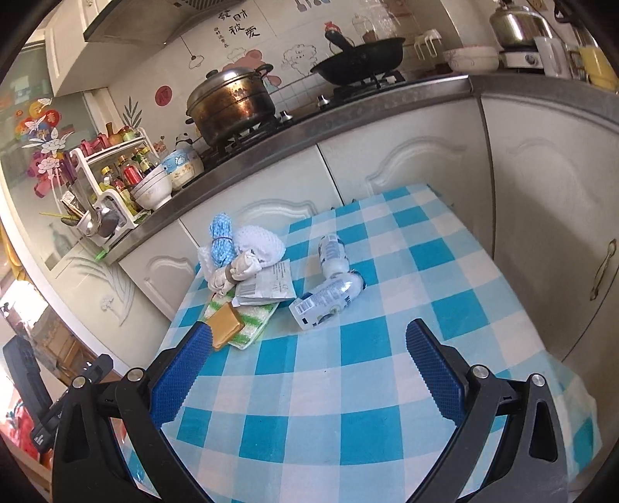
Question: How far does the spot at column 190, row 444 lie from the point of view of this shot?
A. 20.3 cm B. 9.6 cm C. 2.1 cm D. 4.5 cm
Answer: A

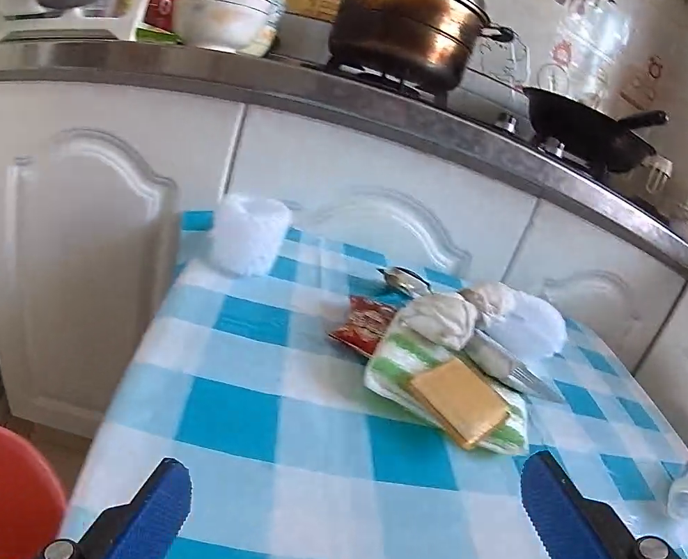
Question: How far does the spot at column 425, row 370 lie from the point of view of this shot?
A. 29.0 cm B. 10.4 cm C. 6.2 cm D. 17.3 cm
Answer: A

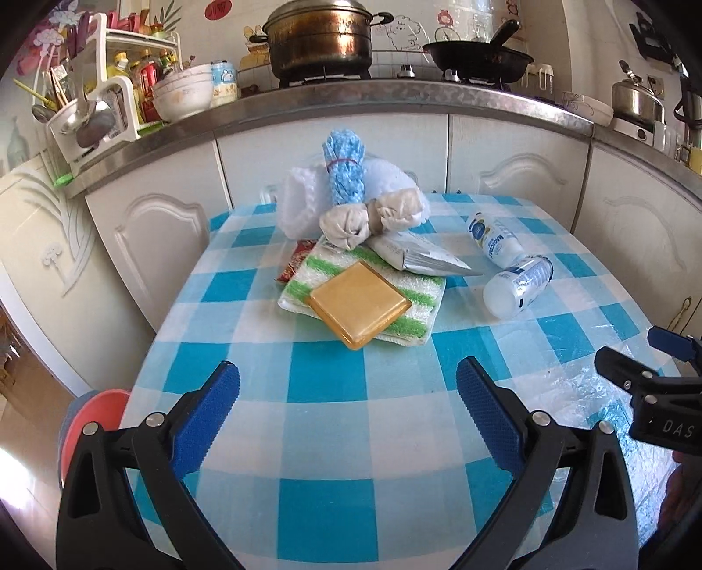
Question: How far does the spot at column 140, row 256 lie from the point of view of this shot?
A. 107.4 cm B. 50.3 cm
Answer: B

